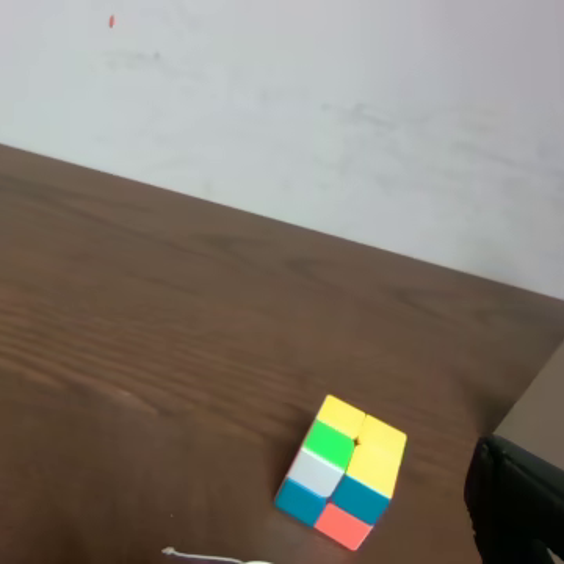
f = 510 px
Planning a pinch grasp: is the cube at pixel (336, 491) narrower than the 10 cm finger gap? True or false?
true
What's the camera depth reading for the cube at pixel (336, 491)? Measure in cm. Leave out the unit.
26.0
